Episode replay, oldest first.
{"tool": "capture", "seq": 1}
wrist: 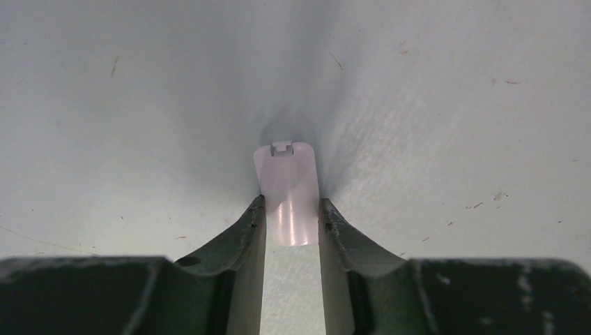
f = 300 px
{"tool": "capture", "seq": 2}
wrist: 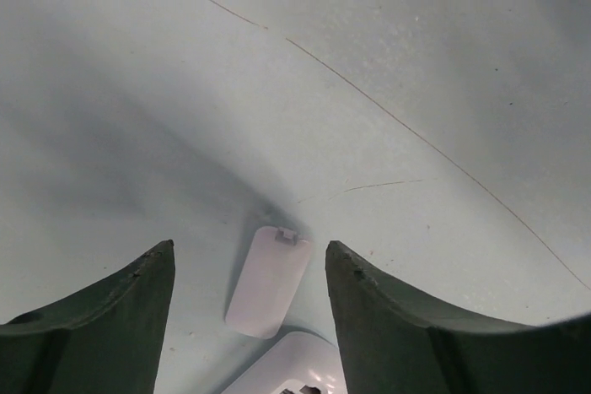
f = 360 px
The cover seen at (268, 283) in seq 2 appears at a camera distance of seventeen centimetres.
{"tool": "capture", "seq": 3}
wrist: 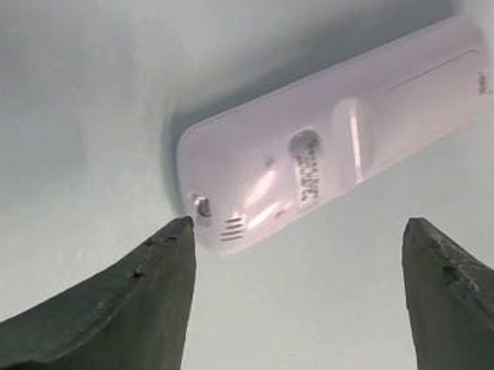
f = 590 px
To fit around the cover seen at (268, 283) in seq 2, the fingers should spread three centimetres.
